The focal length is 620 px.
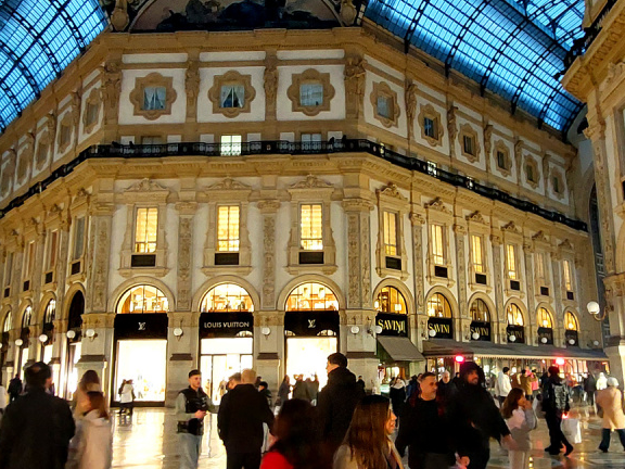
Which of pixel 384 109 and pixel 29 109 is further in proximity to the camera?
pixel 29 109

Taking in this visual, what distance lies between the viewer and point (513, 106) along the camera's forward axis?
136ft

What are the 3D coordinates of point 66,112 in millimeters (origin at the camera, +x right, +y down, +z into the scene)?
(-14008, -6930, 35960)

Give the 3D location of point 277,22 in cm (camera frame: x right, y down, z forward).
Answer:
(-178, -1082, 3228)

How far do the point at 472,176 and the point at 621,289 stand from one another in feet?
63.4

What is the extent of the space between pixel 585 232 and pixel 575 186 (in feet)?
12.0

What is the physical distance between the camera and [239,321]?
2778 cm

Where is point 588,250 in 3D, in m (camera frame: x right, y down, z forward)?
(19.25, 1.13, 43.28)

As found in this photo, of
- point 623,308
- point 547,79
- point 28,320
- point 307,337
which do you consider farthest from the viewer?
point 547,79

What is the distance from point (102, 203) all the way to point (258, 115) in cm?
855

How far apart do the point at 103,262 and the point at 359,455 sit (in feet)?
90.8

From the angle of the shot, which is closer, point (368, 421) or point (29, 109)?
point (368, 421)

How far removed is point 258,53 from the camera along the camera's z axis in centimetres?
3137

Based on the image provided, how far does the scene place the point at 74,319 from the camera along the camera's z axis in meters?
30.3

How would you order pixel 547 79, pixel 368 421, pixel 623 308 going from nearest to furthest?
pixel 368 421 → pixel 623 308 → pixel 547 79

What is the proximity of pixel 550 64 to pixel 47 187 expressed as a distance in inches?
1292

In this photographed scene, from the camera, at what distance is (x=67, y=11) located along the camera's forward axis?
3515 cm

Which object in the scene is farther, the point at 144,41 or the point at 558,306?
the point at 558,306

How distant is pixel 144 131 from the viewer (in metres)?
30.8

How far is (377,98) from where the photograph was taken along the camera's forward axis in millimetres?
32156

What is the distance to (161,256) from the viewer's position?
28.7 meters

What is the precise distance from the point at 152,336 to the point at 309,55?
51.0ft

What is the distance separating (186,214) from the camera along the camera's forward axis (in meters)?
29.1
